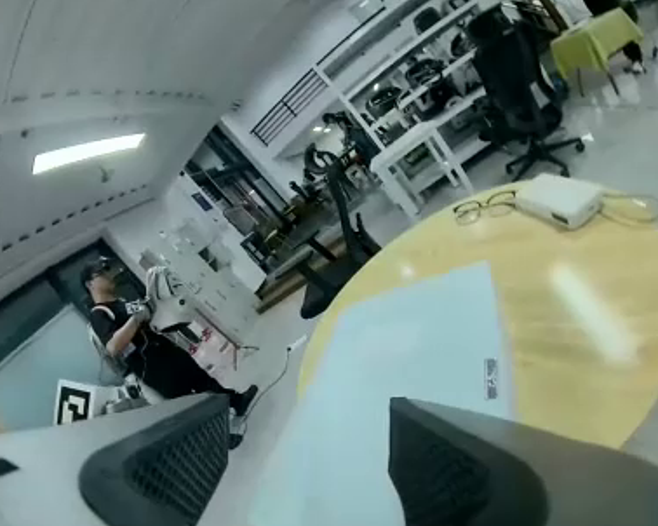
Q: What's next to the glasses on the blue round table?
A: The table is yellow; a white box is next to them.
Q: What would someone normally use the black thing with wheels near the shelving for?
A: It's an office chair, used for sitting on at a desk.
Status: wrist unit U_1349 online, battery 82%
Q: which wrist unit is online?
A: U_1349
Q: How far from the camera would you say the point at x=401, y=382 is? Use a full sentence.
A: The picture puts the point at x=401, y=382 at a depth of 10 in.
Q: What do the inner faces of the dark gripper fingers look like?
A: They have a crosshatched, grid-like texture.
